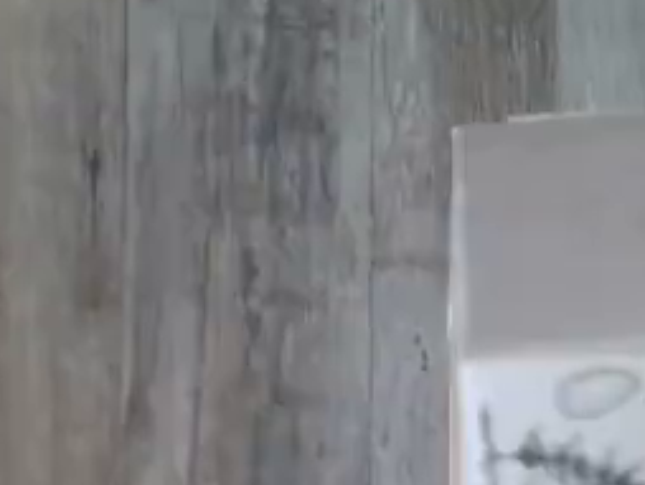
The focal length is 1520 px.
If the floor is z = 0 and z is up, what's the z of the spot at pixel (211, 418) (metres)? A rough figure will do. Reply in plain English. It's 0.00 m up.
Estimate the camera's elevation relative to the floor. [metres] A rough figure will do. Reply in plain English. The camera is at 0.44 m.
